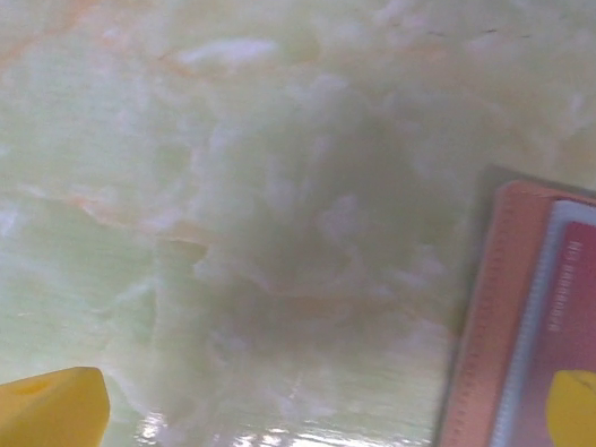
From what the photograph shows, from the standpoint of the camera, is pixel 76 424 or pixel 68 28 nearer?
pixel 76 424

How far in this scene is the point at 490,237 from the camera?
0.137 m

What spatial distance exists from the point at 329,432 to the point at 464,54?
12.6 cm

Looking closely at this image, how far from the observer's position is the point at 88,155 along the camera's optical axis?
14.1 centimetres

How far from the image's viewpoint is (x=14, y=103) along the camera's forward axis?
0.141 m

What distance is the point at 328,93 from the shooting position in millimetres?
139

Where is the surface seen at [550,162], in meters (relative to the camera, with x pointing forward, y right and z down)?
(0.137, 0.080, -0.019)

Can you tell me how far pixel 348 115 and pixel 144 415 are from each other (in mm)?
113

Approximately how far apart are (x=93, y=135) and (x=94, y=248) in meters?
0.035

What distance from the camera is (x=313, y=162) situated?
139mm

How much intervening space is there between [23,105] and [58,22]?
2.8 cm

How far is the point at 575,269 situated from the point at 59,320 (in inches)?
6.28

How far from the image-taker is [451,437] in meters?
0.136

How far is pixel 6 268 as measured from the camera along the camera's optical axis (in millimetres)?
141

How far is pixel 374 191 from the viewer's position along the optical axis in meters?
0.138

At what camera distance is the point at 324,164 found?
0.455ft

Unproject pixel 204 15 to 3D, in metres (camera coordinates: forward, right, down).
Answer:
(0.140, -0.029, -0.065)

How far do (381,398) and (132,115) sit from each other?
0.117 metres

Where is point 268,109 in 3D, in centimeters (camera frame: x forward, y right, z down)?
(13.9, -0.9, -3.6)
